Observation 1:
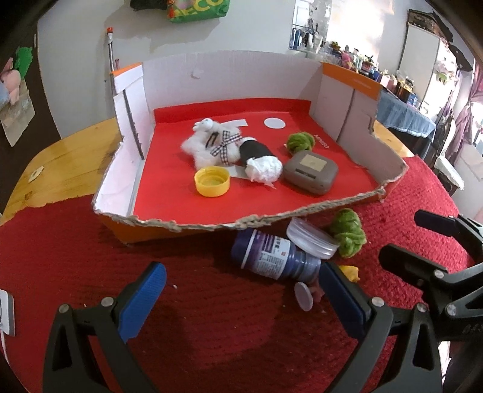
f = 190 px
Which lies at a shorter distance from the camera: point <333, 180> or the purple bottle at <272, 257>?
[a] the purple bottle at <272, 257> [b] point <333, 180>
a
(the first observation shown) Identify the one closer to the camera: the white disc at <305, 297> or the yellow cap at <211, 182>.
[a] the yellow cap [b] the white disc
b
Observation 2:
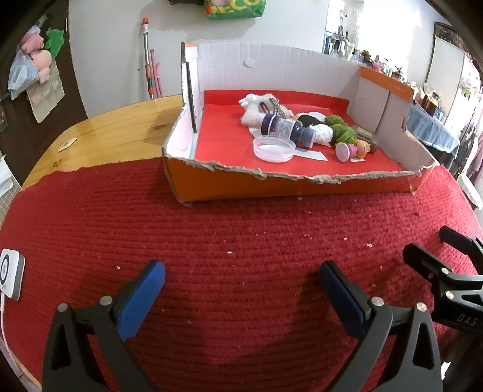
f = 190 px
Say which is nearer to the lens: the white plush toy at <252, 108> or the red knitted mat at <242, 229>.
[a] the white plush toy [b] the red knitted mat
b
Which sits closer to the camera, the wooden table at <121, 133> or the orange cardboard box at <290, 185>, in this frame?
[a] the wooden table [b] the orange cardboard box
b
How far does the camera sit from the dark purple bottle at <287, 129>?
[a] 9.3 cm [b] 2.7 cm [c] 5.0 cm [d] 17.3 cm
d
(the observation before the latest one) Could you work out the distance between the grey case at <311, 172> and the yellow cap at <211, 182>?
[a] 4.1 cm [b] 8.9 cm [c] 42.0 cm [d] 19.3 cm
b
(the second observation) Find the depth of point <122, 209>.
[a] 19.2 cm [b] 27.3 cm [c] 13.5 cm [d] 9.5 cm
c
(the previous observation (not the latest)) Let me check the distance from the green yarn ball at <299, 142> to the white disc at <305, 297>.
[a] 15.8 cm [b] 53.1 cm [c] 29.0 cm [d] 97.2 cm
a
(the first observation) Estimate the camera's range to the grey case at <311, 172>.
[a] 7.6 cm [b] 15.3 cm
b
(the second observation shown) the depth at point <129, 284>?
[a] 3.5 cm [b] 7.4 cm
b
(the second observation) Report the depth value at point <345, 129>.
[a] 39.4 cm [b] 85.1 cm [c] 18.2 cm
c
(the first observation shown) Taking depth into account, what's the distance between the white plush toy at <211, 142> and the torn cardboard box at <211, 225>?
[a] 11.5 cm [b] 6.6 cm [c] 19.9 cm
a
